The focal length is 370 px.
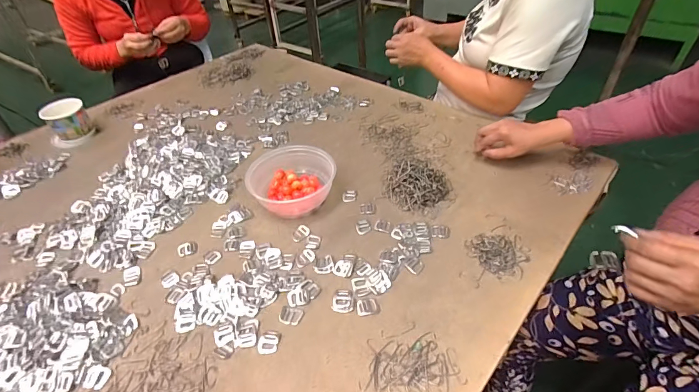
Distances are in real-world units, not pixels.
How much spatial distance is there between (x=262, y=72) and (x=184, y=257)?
77.6cm

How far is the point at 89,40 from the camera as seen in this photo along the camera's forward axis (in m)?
1.25

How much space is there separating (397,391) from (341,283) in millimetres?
174

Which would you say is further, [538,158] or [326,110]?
[326,110]

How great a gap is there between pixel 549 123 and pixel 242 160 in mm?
646

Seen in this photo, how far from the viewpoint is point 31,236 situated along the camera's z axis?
702 millimetres

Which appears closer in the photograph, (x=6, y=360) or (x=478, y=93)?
(x=6, y=360)

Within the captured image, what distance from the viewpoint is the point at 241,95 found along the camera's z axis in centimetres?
110.6

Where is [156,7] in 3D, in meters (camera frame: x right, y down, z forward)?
(-0.690, -0.675, 1.308)

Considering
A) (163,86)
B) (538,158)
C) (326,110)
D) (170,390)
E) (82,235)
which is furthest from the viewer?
(163,86)

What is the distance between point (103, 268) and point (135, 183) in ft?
0.75

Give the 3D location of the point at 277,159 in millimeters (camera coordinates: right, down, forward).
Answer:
(-142, -72, 724)

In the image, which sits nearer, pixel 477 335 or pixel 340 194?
pixel 477 335

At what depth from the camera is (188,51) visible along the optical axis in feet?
4.65

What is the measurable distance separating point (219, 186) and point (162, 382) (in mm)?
392

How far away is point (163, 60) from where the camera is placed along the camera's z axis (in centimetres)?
126.9

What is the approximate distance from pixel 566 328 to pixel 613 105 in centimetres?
41.5

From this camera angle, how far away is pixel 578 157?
764mm

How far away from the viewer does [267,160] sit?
2.340ft

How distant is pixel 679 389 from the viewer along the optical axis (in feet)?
1.65

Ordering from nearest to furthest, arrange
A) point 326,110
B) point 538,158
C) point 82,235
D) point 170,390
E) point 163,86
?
point 170,390, point 82,235, point 538,158, point 326,110, point 163,86

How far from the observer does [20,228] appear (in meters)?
0.71

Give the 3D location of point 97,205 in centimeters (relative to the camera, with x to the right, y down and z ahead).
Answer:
(-51.0, 1.8, 73.9)
